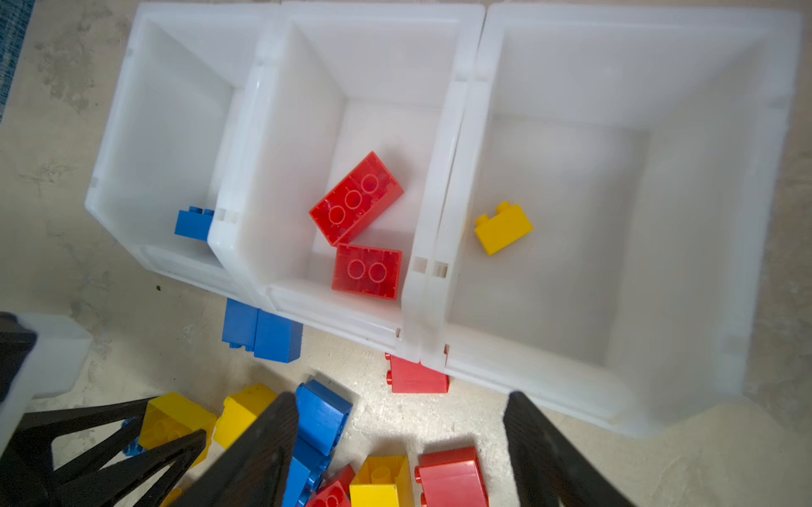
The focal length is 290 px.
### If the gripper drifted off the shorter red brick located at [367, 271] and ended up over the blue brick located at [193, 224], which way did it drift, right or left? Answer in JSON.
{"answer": "left"}

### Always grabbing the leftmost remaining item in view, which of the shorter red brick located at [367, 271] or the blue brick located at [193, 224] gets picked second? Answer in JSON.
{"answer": "the shorter red brick"}

